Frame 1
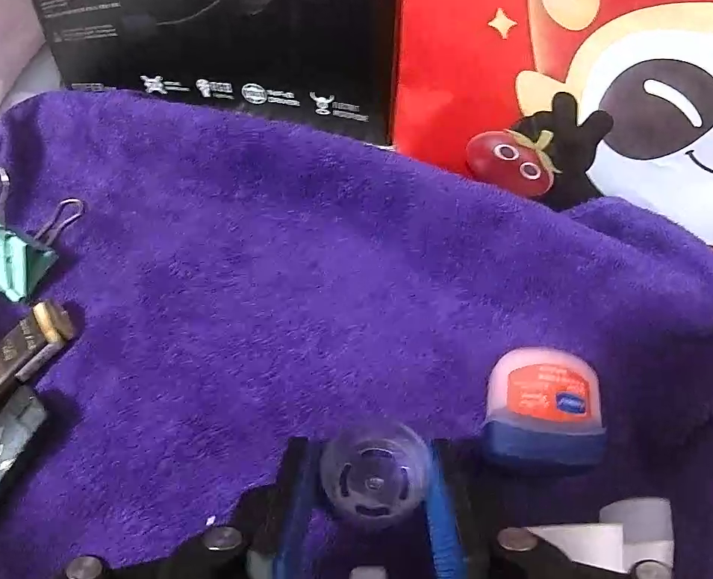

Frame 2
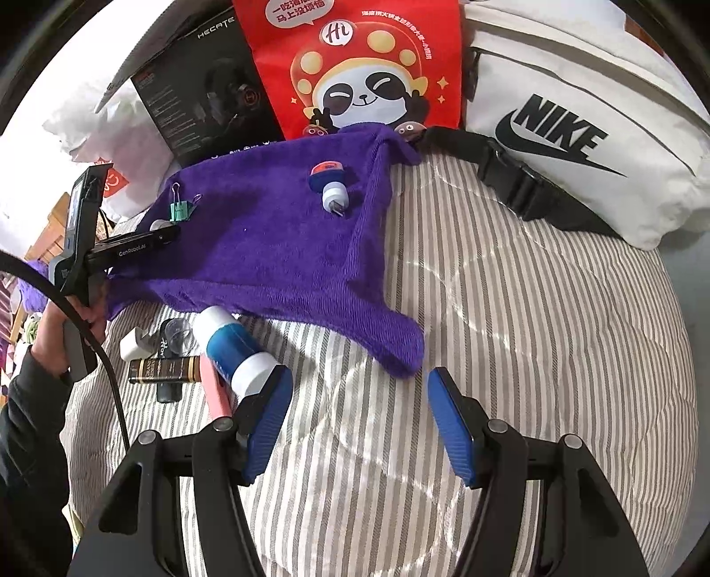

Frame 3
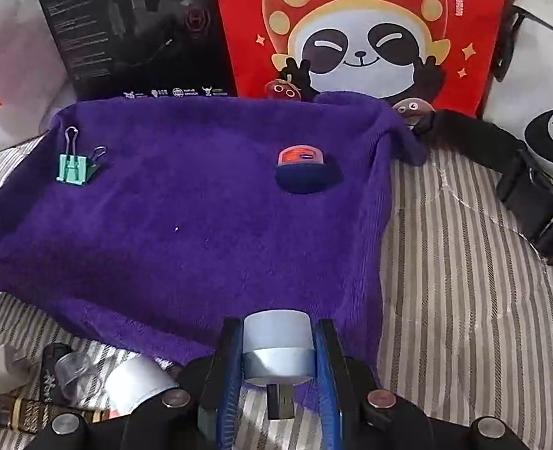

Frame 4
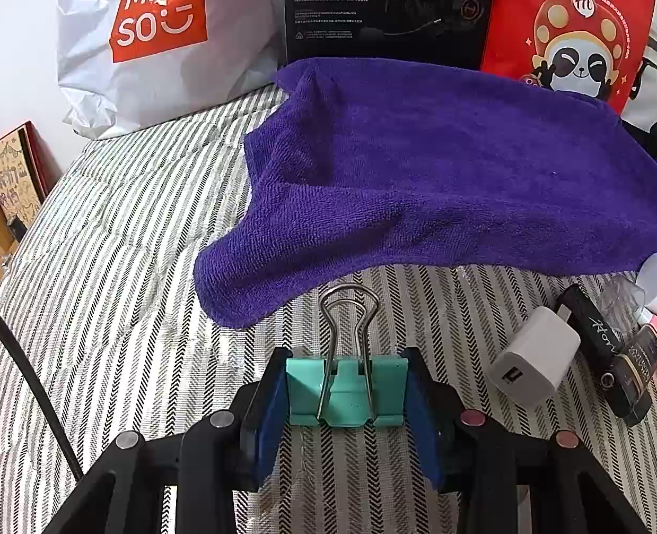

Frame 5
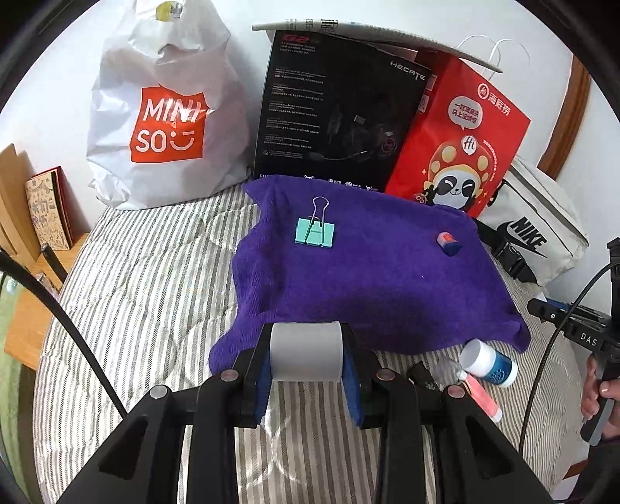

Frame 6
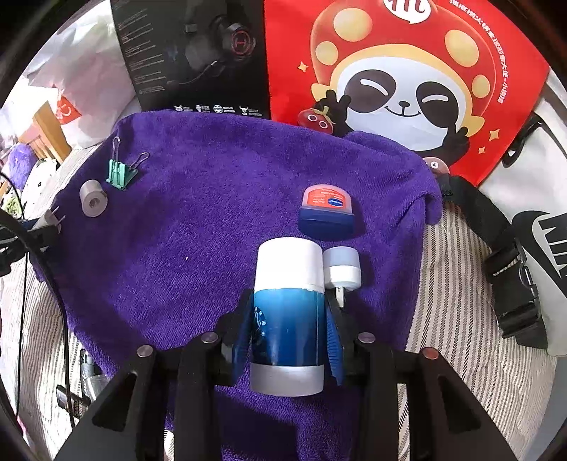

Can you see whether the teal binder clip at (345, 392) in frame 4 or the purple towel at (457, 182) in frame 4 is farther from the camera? Given the teal binder clip at (345, 392) in frame 4 and the purple towel at (457, 182) in frame 4, the farther one from the lens is the purple towel.
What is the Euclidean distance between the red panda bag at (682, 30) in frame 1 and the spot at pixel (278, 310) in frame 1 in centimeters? The red panda bag at (682, 30) in frame 1 and the spot at pixel (278, 310) in frame 1 sit about 15.5 centimetres from each other.
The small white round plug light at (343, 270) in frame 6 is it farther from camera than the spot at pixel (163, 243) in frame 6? No
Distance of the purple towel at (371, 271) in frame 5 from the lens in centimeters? The distance from the camera to the purple towel at (371, 271) in frame 5 is 26.0 centimetres.
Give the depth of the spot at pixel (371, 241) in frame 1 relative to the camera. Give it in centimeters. From where the picture was taken, the spot at pixel (371, 241) in frame 1 is about 15.5 centimetres away.
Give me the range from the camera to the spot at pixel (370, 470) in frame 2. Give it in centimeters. In camera coordinates, the spot at pixel (370, 470) in frame 2 has a depth of 14.1 centimetres.
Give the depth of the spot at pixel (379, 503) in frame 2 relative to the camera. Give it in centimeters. Judging by eye, the spot at pixel (379, 503) in frame 2 is 12.9 centimetres from the camera.
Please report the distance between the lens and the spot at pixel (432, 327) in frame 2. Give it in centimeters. Along the camera's viewing axis, the spot at pixel (432, 327) in frame 2 is 18.0 centimetres out.
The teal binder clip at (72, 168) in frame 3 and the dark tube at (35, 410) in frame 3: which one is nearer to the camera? Of the teal binder clip at (72, 168) in frame 3 and the dark tube at (35, 410) in frame 3, the shallower in depth is the dark tube.
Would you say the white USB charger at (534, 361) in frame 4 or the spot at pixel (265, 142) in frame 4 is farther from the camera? Depth comparison of the white USB charger at (534, 361) in frame 4 and the spot at pixel (265, 142) in frame 4: the farther is the spot at pixel (265, 142) in frame 4.
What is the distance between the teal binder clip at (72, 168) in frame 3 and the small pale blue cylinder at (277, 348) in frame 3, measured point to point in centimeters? A straight line from the teal binder clip at (72, 168) in frame 3 to the small pale blue cylinder at (277, 348) in frame 3 would be 29.4 centimetres long.
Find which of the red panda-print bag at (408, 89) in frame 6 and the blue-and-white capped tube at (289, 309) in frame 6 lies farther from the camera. Measured from the camera, the farther of the red panda-print bag at (408, 89) in frame 6 and the blue-and-white capped tube at (289, 309) in frame 6 is the red panda-print bag.
